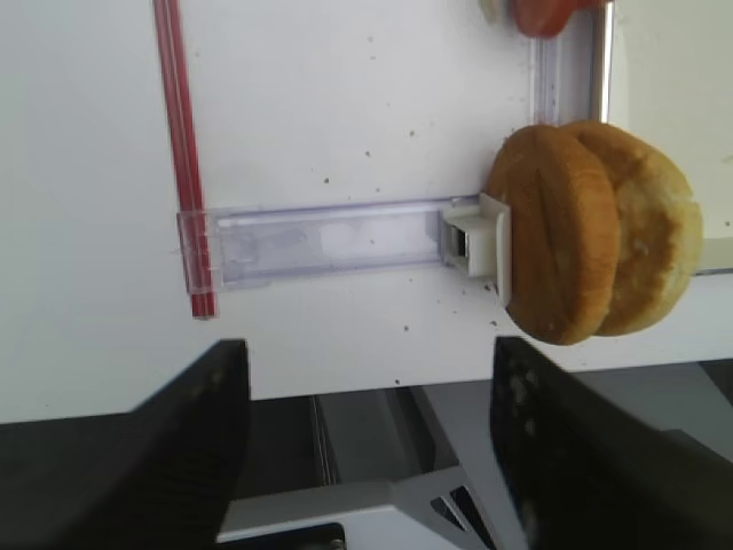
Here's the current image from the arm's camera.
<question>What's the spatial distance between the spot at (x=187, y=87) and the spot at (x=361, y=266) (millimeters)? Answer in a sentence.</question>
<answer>Between the spot at (x=187, y=87) and the spot at (x=361, y=266), the distance is 113 millimeters.</answer>
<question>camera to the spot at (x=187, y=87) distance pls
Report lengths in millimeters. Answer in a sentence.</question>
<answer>The spot at (x=187, y=87) lies at roughly 246 millimeters from the camera.</answer>
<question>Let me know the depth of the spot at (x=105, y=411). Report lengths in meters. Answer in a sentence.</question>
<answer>In camera coordinates, the spot at (x=105, y=411) has a depth of 0.279 meters.</answer>
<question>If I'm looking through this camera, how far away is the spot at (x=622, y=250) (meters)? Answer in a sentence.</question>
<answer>Seen from the camera, the spot at (x=622, y=250) lies at a depth of 0.217 meters.</answer>
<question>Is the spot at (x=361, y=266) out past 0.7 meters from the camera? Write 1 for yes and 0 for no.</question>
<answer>0</answer>
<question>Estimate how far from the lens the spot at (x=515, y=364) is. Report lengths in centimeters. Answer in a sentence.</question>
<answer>Relative to the camera, the spot at (x=515, y=364) sits at a depth of 10.3 centimeters.</answer>
